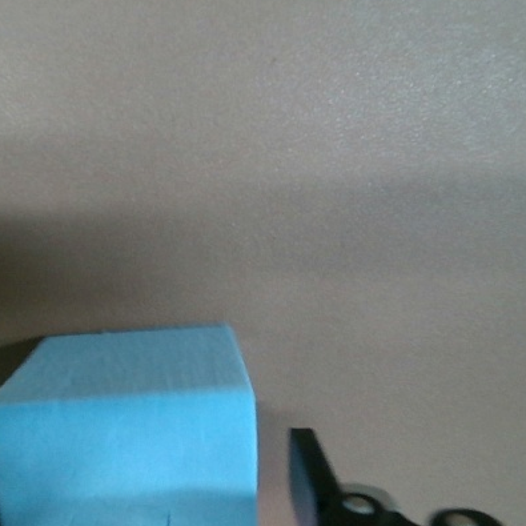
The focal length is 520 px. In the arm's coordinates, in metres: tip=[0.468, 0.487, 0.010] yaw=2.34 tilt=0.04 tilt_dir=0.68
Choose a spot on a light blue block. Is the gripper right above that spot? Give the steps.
Light blue block: pixel (121, 433)
Where the gripper would land: (166, 446)
Gap right in the image: about -0.006 m
Gap up in the image: about 0.030 m
Image right, in the arm's axes = (cos(yaw), sin(yaw)) = (cos(2.34), sin(2.34)) = (-0.696, 0.718)
Image up, in the arm's axes = (-sin(yaw), cos(yaw)) = (-0.718, -0.696)
Move = gap right * image right + gap up * image up = -0.006 * (-0.696, 0.718) + 0.030 * (-0.718, -0.696) = (-0.017, -0.025) m
New position = tip + move = (0.468, 0.487) + (-0.017, -0.025) = (0.451, 0.462) m
Length of the move = sqrt((-0.017)^2 + (-0.025)^2) = 0.030 m
Lined up (within 0.02 m)? 0.030 >= 0.02, so no
